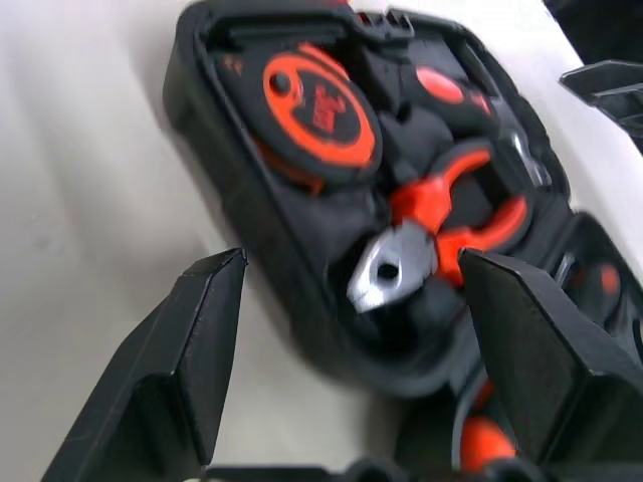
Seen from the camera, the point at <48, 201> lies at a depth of 4.0 inches.
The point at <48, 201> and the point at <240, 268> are 2.1 inches apart.
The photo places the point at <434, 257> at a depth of 5.7 inches.
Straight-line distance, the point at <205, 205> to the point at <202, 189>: 0.2 inches.
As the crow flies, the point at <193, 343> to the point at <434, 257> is 4.0 inches.
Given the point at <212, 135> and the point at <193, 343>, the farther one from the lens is the point at <212, 135>.
